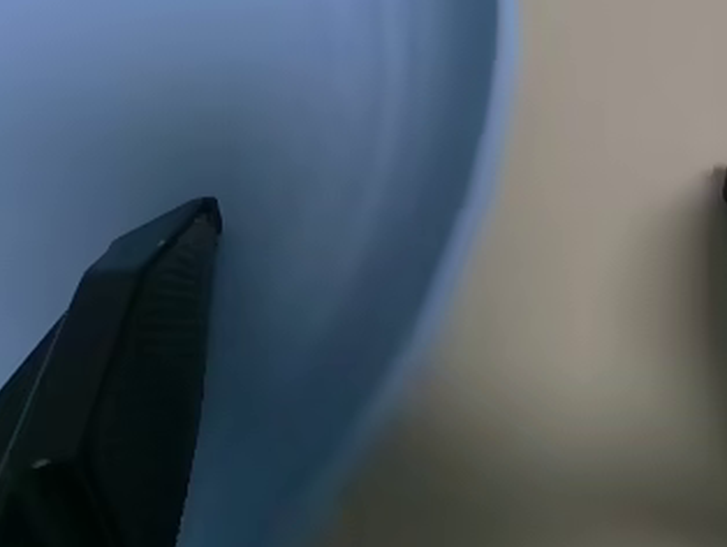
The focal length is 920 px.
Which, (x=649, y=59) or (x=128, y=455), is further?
(x=649, y=59)

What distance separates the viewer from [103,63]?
0.491 ft

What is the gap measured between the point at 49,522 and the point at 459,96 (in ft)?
0.28

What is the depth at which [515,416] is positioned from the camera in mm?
130

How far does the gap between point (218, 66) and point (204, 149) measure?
0.01 meters

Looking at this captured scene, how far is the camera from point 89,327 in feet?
0.31

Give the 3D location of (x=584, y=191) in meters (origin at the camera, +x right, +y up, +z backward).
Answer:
(0.033, 0.012, -0.134)

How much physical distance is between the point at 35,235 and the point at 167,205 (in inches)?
0.84

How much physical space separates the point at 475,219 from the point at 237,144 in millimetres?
40

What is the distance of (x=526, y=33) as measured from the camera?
0.454 ft

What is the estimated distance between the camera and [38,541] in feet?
0.27

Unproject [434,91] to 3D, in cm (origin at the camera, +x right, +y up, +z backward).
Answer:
(1.1, 2.8, -14.0)

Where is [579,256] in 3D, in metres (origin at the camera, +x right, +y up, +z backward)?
(0.032, 0.003, -0.133)

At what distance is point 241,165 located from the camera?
0.14 m

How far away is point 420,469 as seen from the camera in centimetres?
13.1

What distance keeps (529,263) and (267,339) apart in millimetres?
40

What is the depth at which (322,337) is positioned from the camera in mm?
137

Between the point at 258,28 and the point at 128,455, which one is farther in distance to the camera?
the point at 258,28

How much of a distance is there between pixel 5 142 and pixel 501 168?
0.263 feet

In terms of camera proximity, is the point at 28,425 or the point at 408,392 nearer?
the point at 28,425

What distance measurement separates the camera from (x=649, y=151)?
0.13m
